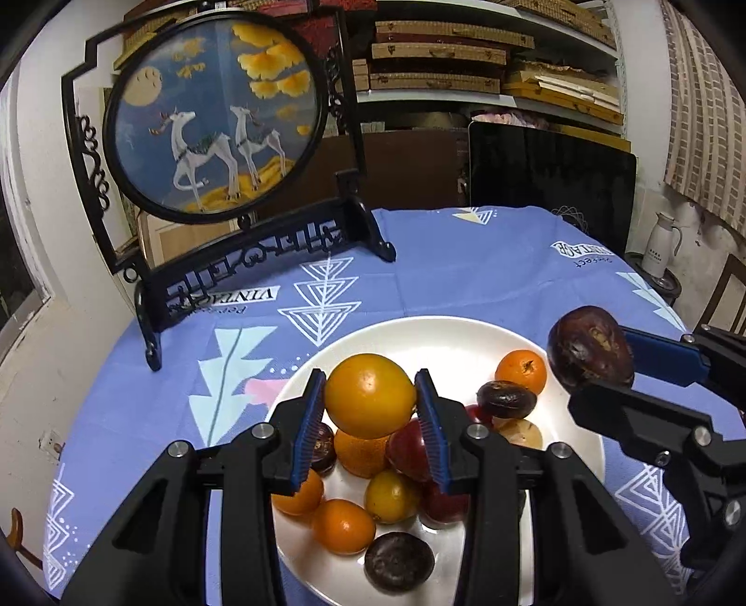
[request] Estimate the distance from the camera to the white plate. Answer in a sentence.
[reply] In this image, the depth of the white plate is roughly 0.255 metres.
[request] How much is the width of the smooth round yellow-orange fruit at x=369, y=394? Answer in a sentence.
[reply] Edge to edge, the smooth round yellow-orange fruit at x=369, y=394 spans 0.035 metres.
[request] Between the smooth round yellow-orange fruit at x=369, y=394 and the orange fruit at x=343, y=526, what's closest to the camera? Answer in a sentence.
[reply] When the smooth round yellow-orange fruit at x=369, y=394 and the orange fruit at x=343, y=526 are compared by distance to the camera, the closer is the smooth round yellow-orange fruit.
